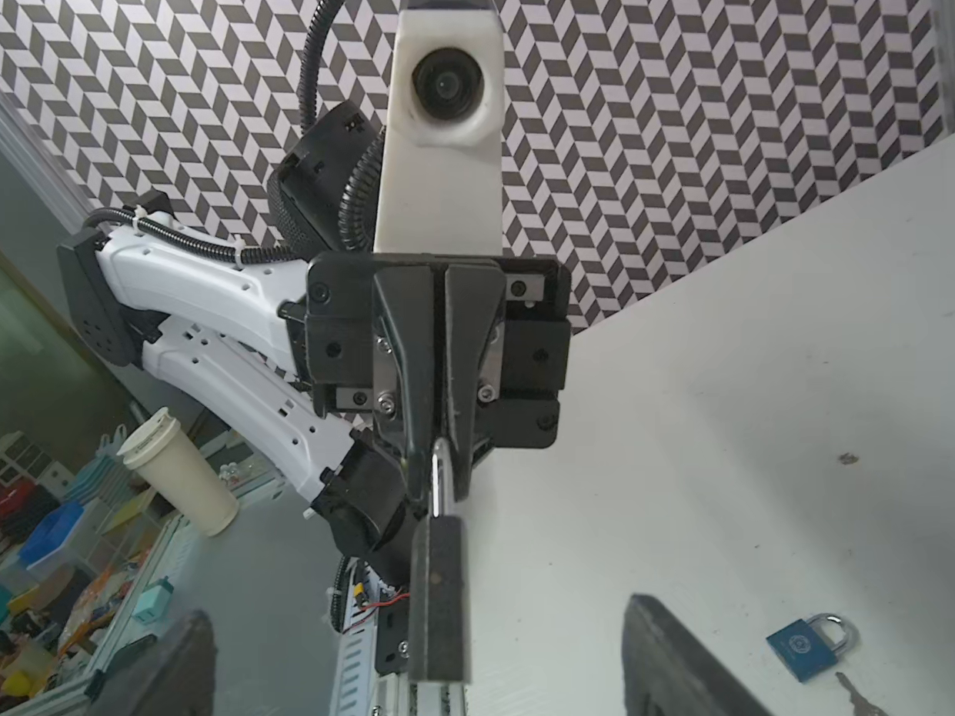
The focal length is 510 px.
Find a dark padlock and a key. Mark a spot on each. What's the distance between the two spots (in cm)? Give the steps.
Dark padlock: at (803, 648), depth ≈ 29.8 cm
Key: at (869, 715), depth ≈ 26.6 cm
Offset across the image ≈ 2.0 cm
Depth offset = 29.8 - 26.6 = 3.2 cm
Straight-line distance = √(offset across the image² + depth offset²) = √(2.0² + 3.2²) = 3.8 cm
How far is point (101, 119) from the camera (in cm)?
66.5
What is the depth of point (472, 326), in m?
0.158
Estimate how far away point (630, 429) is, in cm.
51.2
